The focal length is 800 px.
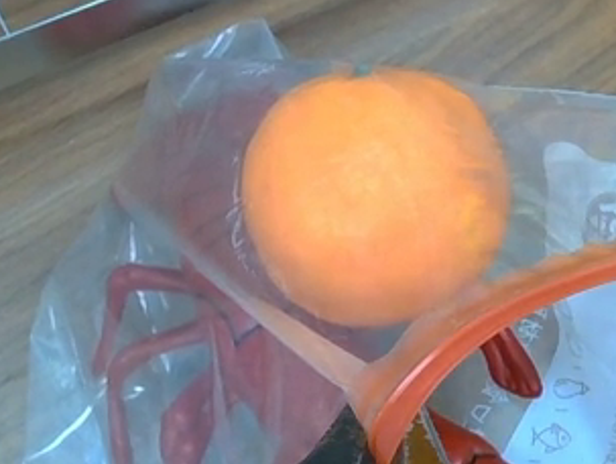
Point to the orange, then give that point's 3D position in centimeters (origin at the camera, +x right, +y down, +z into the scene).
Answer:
[375,192], at (1.7, -1.0, 20.2)

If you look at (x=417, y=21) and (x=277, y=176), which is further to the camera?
(x=417, y=21)

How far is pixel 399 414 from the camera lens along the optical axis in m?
0.121

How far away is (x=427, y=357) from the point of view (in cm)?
12.2

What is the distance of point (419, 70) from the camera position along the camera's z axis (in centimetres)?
38.3

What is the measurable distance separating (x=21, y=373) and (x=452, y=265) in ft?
0.719

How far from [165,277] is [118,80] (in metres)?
0.114

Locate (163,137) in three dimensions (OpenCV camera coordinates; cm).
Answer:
(-6.1, -4.0, 36.0)

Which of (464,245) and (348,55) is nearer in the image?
(464,245)

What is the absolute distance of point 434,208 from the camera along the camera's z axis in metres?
0.201

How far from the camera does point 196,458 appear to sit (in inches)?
10.31

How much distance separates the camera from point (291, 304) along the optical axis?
215 mm

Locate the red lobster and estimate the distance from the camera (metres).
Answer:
(188, 432), 0.267 metres

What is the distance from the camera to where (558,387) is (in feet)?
0.791

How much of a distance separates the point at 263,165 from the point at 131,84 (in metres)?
0.179

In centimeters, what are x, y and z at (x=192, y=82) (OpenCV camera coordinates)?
(-5.0, -6.6, 36.8)

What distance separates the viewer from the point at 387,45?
1.264 feet

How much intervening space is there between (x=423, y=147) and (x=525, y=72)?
7.96 inches
